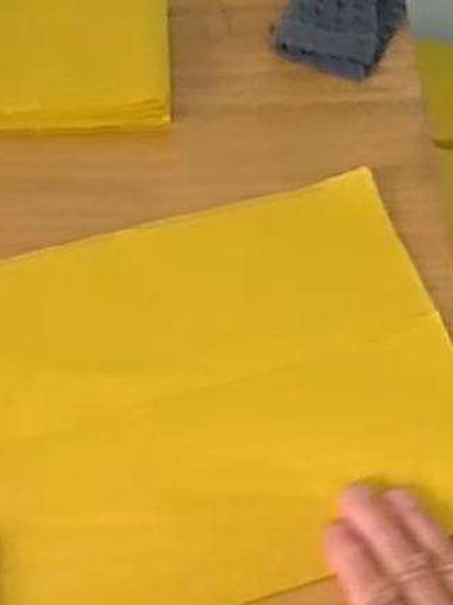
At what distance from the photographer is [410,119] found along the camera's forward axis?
59.0cm

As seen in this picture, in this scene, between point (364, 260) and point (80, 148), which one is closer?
point (364, 260)

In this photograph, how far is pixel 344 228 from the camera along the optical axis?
0.537m

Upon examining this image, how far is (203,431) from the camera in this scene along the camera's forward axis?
48.4 cm

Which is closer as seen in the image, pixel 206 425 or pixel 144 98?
pixel 206 425

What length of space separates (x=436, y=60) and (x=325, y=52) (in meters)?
0.319

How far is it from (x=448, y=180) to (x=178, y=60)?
293 millimetres

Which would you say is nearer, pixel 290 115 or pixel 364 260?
pixel 364 260

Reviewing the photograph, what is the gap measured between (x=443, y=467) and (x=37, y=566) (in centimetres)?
19.2

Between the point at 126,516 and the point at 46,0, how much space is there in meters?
0.326

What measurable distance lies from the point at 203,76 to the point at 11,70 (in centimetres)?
11.4

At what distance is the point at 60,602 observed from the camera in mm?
441

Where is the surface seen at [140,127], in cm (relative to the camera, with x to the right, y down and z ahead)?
(-5.0, -10.3, 59.0)

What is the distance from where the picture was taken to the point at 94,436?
48.0 centimetres

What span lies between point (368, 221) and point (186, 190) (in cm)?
10.8

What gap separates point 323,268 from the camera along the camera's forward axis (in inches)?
20.66

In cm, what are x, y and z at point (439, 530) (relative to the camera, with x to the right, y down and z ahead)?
(9.7, 10.3, 44.7)

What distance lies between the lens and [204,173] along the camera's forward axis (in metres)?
0.580

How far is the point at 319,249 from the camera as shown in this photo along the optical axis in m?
0.530

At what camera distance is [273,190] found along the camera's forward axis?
569mm

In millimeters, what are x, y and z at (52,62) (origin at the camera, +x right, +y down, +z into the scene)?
(-101, -141, 588)
